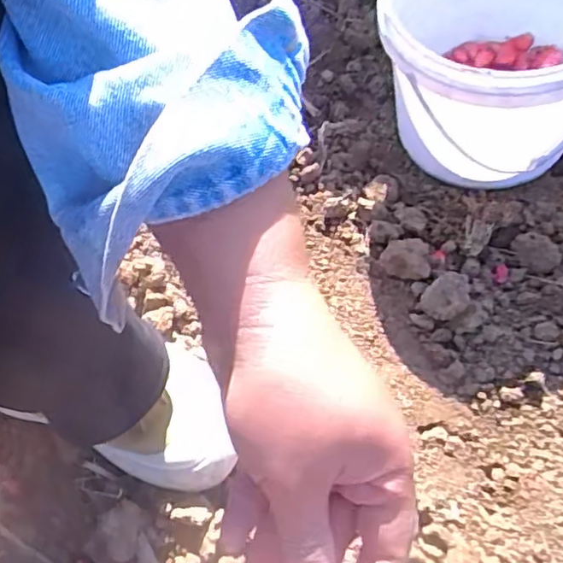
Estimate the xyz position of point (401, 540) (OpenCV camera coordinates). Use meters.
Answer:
(0.045, 0.099, 0.249)

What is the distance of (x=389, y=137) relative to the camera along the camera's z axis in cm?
72.3

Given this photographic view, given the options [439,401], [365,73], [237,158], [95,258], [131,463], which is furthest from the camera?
[365,73]

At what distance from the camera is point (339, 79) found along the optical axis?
30.74 inches

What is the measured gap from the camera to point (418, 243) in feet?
2.069

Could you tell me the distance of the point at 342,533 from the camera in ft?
0.849

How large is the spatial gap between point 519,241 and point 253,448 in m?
0.491

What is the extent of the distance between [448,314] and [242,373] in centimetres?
40.6

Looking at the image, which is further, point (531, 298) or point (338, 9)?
point (338, 9)

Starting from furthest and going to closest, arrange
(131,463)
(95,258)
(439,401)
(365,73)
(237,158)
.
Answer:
1. (365,73)
2. (439,401)
3. (131,463)
4. (95,258)
5. (237,158)

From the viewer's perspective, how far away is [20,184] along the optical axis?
0.336m

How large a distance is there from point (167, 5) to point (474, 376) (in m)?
0.477

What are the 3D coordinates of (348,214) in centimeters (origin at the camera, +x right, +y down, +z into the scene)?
(7.1, -7.2, 67.0)

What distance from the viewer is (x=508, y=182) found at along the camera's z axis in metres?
0.678

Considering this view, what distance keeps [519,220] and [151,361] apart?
1.359 ft

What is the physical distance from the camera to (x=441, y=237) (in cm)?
66.2

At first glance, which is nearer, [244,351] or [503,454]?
[244,351]

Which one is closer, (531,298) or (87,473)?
(87,473)

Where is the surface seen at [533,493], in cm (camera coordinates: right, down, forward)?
(21.0, 17.7, 55.1)

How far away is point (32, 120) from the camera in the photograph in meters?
0.218

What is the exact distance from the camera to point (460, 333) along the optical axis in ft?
1.963

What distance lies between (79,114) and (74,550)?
450 millimetres

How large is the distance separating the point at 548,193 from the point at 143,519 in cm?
51.7
